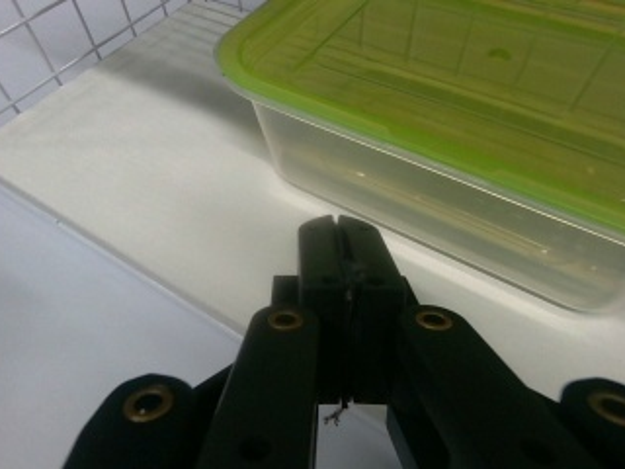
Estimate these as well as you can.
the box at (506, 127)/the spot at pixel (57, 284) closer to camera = spot at pixel (57, 284)
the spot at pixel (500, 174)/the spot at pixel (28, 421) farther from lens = spot at pixel (28, 421)
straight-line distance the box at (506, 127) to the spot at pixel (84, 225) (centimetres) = 17
